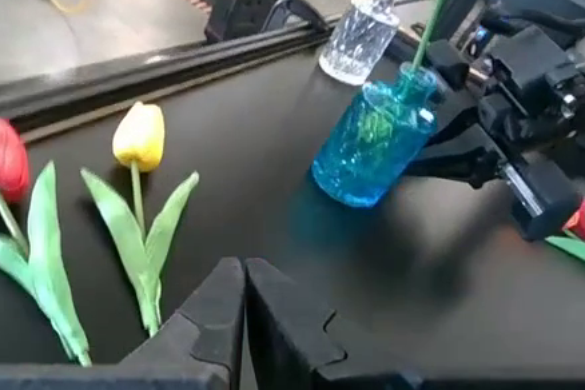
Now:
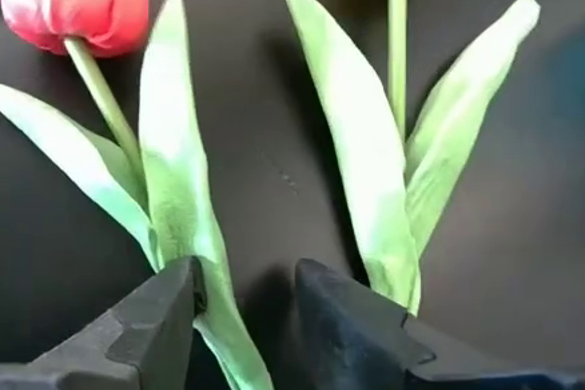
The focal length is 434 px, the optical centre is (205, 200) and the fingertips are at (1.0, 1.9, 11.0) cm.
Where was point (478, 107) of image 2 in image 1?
[176, 210]
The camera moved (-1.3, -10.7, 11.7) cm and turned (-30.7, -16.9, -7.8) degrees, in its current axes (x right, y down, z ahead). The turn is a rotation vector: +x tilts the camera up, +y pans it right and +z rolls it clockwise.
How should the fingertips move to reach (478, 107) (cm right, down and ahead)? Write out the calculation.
Same point in image 1: (176, 210)
Lens distortion: small
Corrected for the turn = (176, 210) rotated by (30.7, 16.9, 7.8) degrees = (331, -44)
Parallax in y = -44 − 107 = -151 px
Pixels from centre = -44 − 200 = -244 px
Depth = (focal length × move down − pixels from centre × move ahead) ÷ parallax = (434 × (-10.7) − (-244) × 11.7) ÷ (-151) = (-4643.8 − (-2854.8)) ÷ (-151) = -1789 ÷ (-151) = 11.8 cm
Right of the camera = (x − centre x) × depth ÷ focal length = (478 − 205) × 11.8 ÷ 434 = 7.4 cm
Down from the camera = (y − centre y) × depth ÷ focal length = (107 − 200) × 11.8 ÷ 434 = -2.5 cm
From the fingertips = (right, down, depth) − fingertips = (7.4, -2.5, 11.8) − (1.0, 1.9, 11.0) = (6.4, -4.4, 0.8) cm
Is that point where the fingertips would close? no
